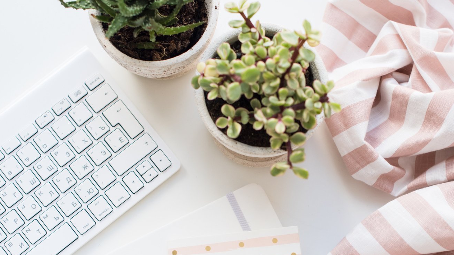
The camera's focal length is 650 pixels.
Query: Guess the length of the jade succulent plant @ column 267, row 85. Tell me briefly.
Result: Around 13 cm, longest side.
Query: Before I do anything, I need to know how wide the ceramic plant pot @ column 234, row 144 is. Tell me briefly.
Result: That'd be about 11 cm.
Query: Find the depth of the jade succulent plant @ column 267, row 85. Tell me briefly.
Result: That's 44 cm.
